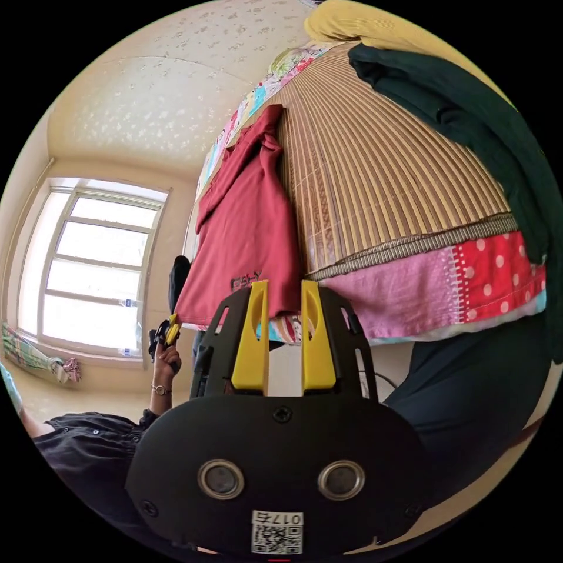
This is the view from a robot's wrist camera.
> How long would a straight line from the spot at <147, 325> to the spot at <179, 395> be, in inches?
31.9 in
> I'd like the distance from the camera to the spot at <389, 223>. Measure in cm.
12.7 cm
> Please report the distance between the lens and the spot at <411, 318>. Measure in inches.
4.7 in
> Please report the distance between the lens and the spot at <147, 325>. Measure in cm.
128.7 cm
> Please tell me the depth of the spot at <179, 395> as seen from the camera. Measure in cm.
130.9 cm
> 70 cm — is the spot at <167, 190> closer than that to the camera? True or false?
false
